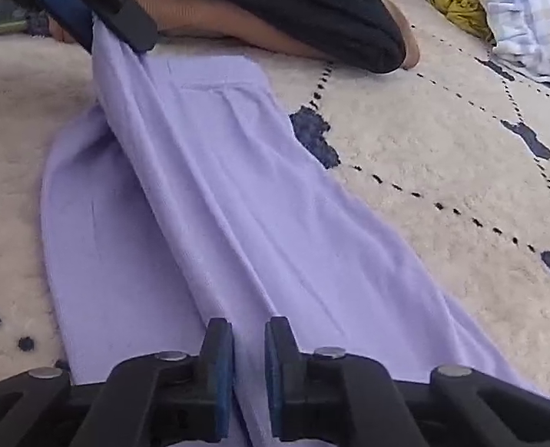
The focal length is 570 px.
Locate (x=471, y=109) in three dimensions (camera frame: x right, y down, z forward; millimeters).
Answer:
(184, -105, 505)

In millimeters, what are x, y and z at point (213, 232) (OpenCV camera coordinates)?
(-20, 3, 189)

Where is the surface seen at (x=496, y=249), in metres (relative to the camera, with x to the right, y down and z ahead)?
(0.131, 0.017, 0.319)

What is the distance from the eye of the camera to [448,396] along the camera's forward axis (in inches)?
3.20

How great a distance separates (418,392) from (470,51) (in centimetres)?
72.0

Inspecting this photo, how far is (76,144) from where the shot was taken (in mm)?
239

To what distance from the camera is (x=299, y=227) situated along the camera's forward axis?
228 mm

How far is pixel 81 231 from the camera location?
0.683 feet

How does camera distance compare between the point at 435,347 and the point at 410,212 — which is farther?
the point at 410,212

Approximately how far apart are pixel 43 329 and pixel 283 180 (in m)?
0.12

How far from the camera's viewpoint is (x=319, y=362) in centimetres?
9.9

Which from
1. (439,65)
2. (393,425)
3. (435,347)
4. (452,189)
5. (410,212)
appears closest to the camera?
(393,425)

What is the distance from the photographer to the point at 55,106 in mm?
269

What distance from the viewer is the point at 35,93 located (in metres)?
0.27

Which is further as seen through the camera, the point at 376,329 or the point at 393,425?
the point at 376,329

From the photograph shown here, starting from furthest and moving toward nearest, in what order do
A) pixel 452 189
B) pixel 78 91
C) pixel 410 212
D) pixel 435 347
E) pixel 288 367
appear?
1. pixel 452 189
2. pixel 410 212
3. pixel 78 91
4. pixel 435 347
5. pixel 288 367

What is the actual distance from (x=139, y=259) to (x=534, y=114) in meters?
0.54

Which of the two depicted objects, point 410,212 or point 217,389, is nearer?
point 217,389

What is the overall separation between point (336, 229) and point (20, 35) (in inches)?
9.57

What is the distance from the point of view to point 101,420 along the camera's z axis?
72mm

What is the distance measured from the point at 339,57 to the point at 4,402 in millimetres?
417

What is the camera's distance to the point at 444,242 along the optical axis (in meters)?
0.31

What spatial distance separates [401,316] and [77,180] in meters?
0.14
